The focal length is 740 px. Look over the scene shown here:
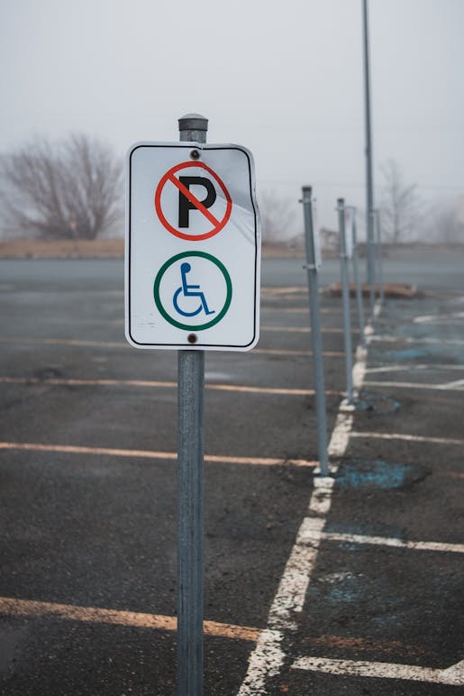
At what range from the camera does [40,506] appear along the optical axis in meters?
5.06

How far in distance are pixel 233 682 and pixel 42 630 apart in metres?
0.98

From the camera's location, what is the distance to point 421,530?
461 cm

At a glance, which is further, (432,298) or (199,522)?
(432,298)

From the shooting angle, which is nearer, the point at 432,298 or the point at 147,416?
the point at 147,416

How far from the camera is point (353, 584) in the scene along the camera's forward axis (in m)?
3.95

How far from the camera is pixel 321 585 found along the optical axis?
3.94 m

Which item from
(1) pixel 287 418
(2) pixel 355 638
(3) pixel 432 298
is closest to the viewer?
(2) pixel 355 638

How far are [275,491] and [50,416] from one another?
300cm

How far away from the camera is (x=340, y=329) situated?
1316 centimetres

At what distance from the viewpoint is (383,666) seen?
3207mm

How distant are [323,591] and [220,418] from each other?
3.59 m

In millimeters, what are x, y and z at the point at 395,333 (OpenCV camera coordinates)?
(2807, -257, 12692)

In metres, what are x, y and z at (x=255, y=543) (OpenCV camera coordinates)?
(0.14, 1.16, 4.46)

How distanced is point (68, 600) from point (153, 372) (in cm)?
594

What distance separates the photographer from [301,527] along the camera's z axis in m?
4.67

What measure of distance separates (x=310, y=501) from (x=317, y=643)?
1.73 meters

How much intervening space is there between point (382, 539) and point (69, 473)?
2472 millimetres

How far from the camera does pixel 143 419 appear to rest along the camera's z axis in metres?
7.32

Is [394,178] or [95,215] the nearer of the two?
[95,215]

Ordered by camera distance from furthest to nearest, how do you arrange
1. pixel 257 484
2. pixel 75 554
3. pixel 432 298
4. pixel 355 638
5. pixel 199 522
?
1. pixel 432 298
2. pixel 257 484
3. pixel 75 554
4. pixel 355 638
5. pixel 199 522

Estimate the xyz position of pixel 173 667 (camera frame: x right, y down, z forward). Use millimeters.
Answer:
(-249, 1360, 3221)

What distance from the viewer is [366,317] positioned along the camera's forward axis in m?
14.8
